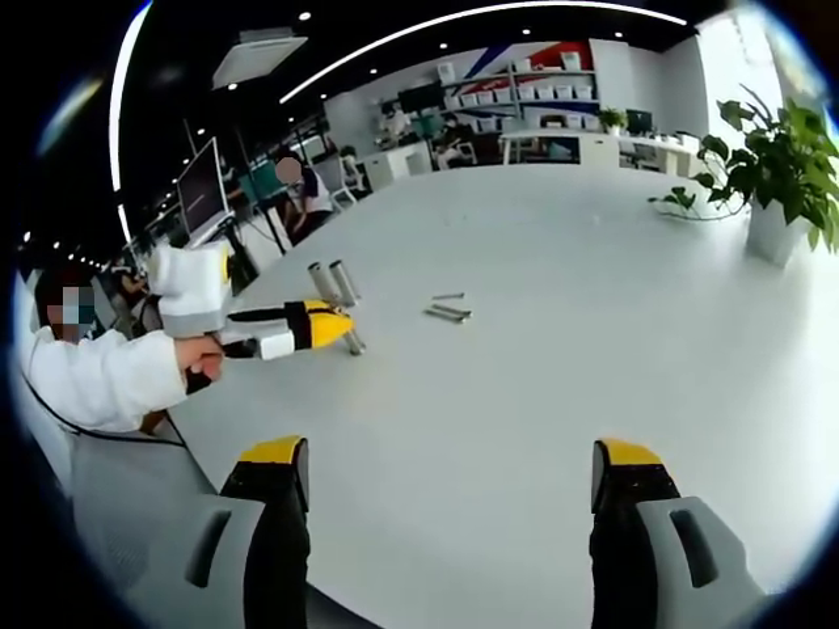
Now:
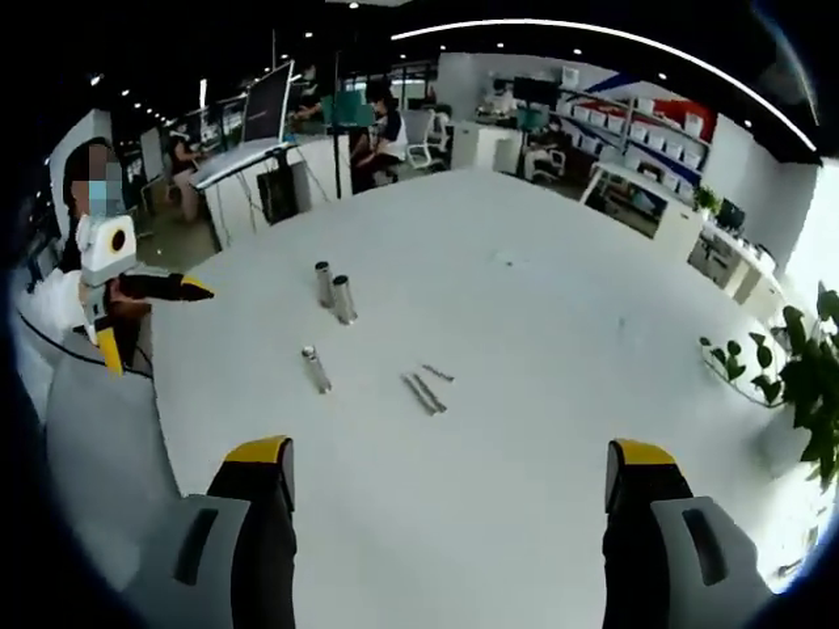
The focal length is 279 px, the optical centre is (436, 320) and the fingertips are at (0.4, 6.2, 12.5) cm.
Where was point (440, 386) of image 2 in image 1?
[457, 303]
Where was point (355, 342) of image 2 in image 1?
[370, 310]
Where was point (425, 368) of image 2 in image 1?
[438, 299]
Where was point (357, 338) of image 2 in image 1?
[369, 307]
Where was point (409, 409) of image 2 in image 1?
[441, 328]
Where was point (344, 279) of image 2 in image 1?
[338, 262]
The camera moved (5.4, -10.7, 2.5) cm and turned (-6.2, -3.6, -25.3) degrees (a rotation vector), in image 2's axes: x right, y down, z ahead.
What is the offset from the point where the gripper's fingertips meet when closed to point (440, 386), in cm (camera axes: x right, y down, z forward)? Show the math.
In image 1: (457, 303)
Lens distortion: small
With the camera's turn undone = (457, 303) rotated by (6.2, 3.6, 25.3) degrees = (487, 288)
Shift in y = 288 - 386 = -98 px
Pixels from centre = 288 - 320 = -32 px
Depth = (focal length * move down - pixels from centre * move ahead) / shift = (279 * (-10.7) - (-32) * 2.5) / (-98) = (-2985.3 - (-80)) / (-98) = -2905.3 / (-98) = 29.6 cm
Right of the camera ≈ 0.4 cm
Down from the camera ≈ 7.3 cm
From the fingertips = (right, down, depth) - fingertips = (0.4, 7.3, 29.6) - (0.4, 6.2, 12.5) = (0.0, 1.1, 17.1) cm
Between the fingers? no
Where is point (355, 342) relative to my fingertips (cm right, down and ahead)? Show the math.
In image 1: (370, 310)
Lens distortion: small
With the camera's turn undone = (370, 310) rotated by (6.2, 3.6, 25.3) degrees = (404, 257)
Shift in y = 257 - 342 = -85 px
Pixels from centre = 257 - 320 = -63 px
Depth = (focal length * move down - pixels from centre * move ahead) / shift = (279 * (-10.7) - (-63) * 2.5) / (-85) = (-2985.3 - (-157.5)) / (-85) = -2827.8 / (-85) = 33.3 cm
Right of the camera ≈ -9.9 cm
Down from the camera ≈ 2.8 cm
From the fingertips = (right, down, depth) - fingertips = (-9.9, 2.8, 33.3) - (0.4, 6.2, 12.5) = (-10.3, -3.4, 20.8) cm
Between the fingers? no
